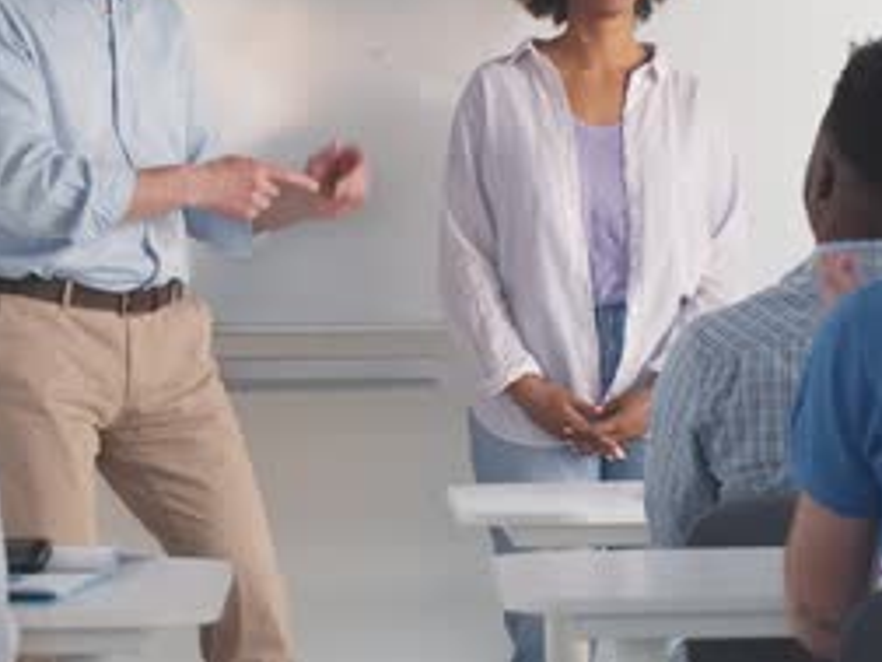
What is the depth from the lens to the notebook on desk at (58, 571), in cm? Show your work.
Opposite edges: (10, 574), (114, 574)
Actual size across the view ≈ 11.7 cm
Apparent size = 114 - 10 = 104 px
Focal length ≈ 2560 px
Depth = focal length × actual size / apparent size = 2560 × 11.7 / 104 = 288.0 cm
